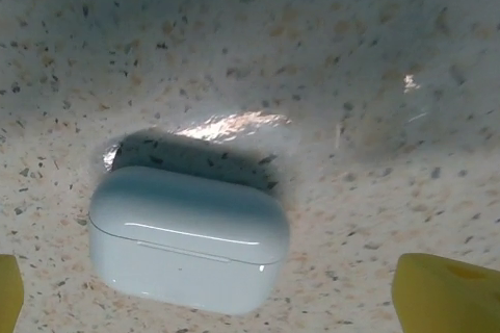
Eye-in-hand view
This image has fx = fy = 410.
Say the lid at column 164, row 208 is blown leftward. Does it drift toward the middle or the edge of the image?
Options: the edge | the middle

the edge

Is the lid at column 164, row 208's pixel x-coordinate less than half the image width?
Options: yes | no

yes

